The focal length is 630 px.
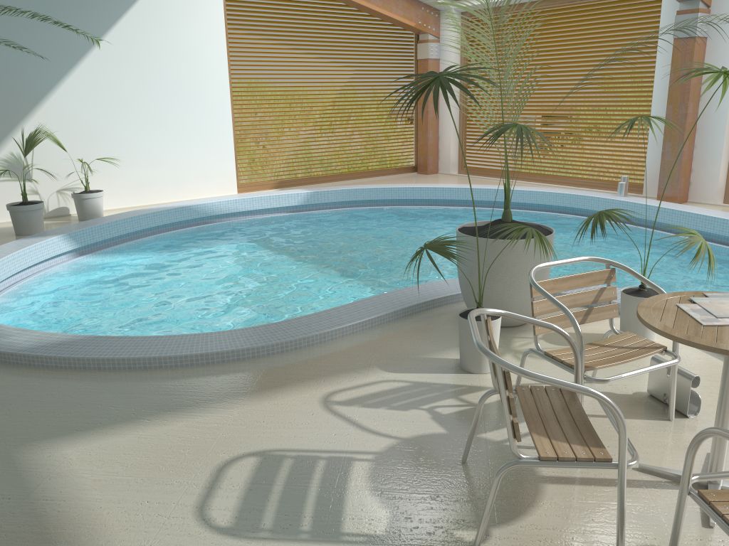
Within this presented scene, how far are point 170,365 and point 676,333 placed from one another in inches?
109

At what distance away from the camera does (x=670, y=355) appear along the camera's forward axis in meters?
2.97

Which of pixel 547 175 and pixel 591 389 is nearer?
pixel 591 389

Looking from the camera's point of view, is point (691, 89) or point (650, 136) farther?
point (650, 136)

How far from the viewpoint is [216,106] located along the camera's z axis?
989 centimetres

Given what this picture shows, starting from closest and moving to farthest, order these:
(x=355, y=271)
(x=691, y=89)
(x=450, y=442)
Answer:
(x=450, y=442) < (x=355, y=271) < (x=691, y=89)

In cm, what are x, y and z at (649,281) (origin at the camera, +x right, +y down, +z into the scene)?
(138, 4, 306)

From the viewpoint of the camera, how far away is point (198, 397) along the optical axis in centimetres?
340

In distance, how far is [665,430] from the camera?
297 centimetres

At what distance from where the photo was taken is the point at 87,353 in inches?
150

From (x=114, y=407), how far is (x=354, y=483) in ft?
4.79

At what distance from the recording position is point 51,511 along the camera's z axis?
97.6 inches

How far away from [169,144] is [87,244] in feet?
7.97

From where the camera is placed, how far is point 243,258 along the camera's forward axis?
7.37 metres

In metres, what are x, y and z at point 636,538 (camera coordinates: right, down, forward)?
(0.98, 0.95, 2.26)

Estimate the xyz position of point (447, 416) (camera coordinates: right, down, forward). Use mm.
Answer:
(413, 717, 3141)

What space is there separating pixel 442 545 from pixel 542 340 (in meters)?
2.09

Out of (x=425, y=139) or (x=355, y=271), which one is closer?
(x=355, y=271)

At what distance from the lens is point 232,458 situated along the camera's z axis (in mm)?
2814

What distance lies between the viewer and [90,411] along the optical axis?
327cm

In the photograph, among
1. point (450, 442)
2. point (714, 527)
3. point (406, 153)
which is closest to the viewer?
point (714, 527)

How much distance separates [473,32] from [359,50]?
8827 millimetres

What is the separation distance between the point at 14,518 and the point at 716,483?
2.76 meters
